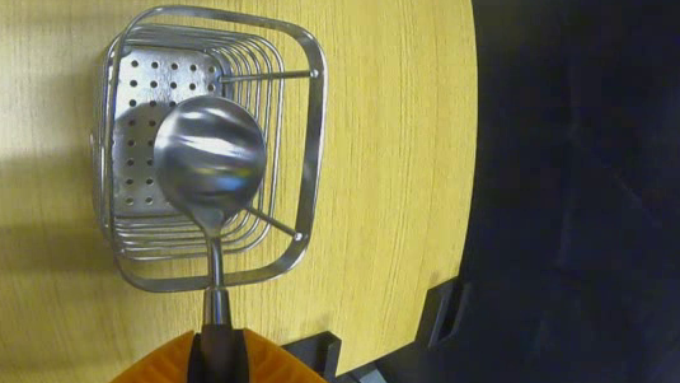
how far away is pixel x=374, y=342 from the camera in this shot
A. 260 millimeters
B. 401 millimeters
B

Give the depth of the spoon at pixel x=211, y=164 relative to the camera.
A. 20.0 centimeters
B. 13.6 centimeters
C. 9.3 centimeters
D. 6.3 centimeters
B

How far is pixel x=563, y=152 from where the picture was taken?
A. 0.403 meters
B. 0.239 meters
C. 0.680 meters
C

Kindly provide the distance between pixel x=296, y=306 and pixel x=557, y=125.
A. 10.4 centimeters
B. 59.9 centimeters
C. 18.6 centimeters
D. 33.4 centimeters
B

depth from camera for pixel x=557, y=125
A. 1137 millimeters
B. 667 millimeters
B

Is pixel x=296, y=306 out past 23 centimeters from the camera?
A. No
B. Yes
B

